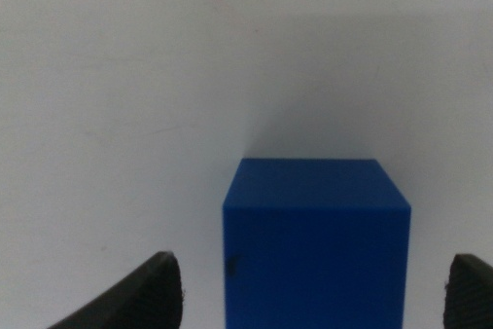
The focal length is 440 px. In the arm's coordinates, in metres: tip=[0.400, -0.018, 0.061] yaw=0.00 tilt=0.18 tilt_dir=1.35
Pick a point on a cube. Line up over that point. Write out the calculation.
Cube: pixel (314, 247)
Where the gripper would land: (311, 287)
Offset right in the image ≈ 0.001 m
Offset up in the image ≈ 0.012 m
Image right, in the arm's axes = (cos(yaw), sin(yaw)) = (cos(0.00), sin(0.00)) = (1.000, 0.000)
Image up, in the arm's axes = (-sin(yaw), cos(yaw)) = (0.000, 1.000)
Move = offset right · image right + offset up · image up = 0.001 · (1.000, 0.000) + 0.012 · (0.000, 1.000) = (0.001, 0.012) m
Target = tip + move = (0.400, -0.018) + (0.001, 0.012) = (0.401, -0.006) m
Length of the move = √(0.001² + 0.012²) = 0.012 m
Lined up before the move (within 0.02 m)? 0.012 < 0.02, so yes
